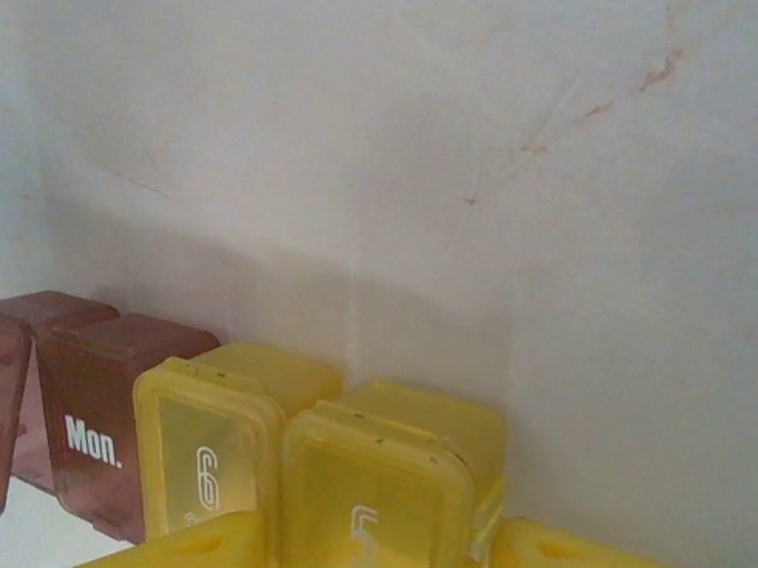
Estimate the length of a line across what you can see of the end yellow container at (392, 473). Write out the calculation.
Physical span ≈ 3.0 cm
Opposite edges: (281, 531), (486, 544)
Span in the image = √((486 - 281)² + (544 - 531)²) = 205 px
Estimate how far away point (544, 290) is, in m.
0.092
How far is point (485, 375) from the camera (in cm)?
9.8
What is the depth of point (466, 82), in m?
0.093
